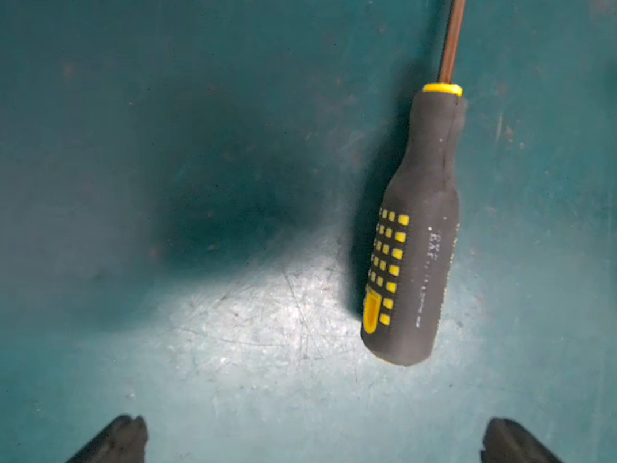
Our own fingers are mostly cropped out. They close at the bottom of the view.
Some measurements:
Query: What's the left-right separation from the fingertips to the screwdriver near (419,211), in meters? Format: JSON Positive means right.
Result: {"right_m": 0.034}
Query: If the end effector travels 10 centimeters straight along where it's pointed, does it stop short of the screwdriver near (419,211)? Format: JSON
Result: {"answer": false}
